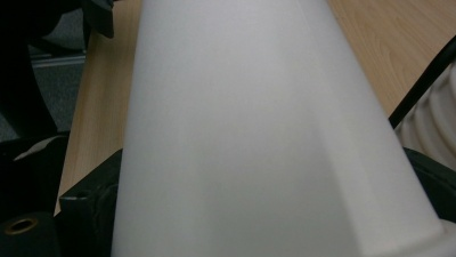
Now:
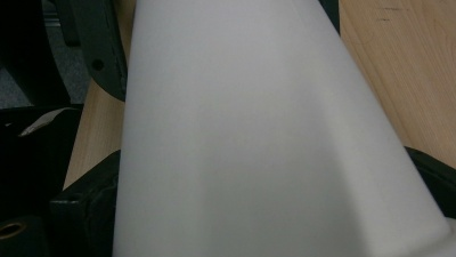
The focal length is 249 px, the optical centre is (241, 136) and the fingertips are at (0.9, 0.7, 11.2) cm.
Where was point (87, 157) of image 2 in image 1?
[77, 169]
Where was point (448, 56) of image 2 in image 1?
[378, 51]
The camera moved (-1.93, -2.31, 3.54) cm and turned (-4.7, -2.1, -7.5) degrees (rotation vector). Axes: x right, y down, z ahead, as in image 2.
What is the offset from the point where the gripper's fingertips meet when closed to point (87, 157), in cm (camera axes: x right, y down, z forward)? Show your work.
In image 1: (77, 169)
Lens distortion: small
With the camera's turn undone = (77, 169) rotated by (4.7, 2.1, 7.5) degrees = (89, 127)
Shift in y = 127 − 157 = -30 px
Pixels from centre = 127 − 136 = -9 px
Depth = (focal length × move down − pixels from centre × move ahead) ÷ shift = (249 × (-2.31) − (-9) × 3.54) ÷ (-30) = (-575.19 − (-31.86)) ÷ (-30) = -543.33 ÷ (-30) = 18.1 cm
Right of the camera = (x − centre x) × depth ÷ focal length = (87 − 241) × 18.1 ÷ 249 = -11.2 cm
Down from the camera = (y − centre y) × depth ÷ focal length = (157 − 136) × 18.1 ÷ 249 = 1.5 cm
Offset = (right, down, depth) − fingertips = (-11.2, 1.5, 18.1) − (0.9, 0.7, 11.2) = (-12.1, 0.8, 6.9) cm
Between the fingers? no
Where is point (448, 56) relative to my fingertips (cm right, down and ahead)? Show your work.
In image 1: (378, 51)
Lens distortion: small
With the camera's turn undone = (378, 51) rotated by (4.7, 2.1, 7.5) degrees = (406, 46)
Shift in x = 406 − 448 = -42 px
Pixels from centre = 406 − 241 = 165 px
Depth = (focal length × move right − pixels from centre × move ahead) ÷ shift = (249 × (-1.93) − 165 × 3.54) ÷ (-42) = (-480.57 − 584.1) ÷ (-42) = -1064.67 ÷ (-42) = 25.3 cm
Right of the camera ≈ 21.3 cm
Down from the camera ≈ -8.2 cm
Offset = (right, down, depth) − fingertips = (21.3, -8.2, 25.3) − (0.9, 0.7, 11.2) = (20.4, -8.9, 14.1) cm
Between the fingers? no
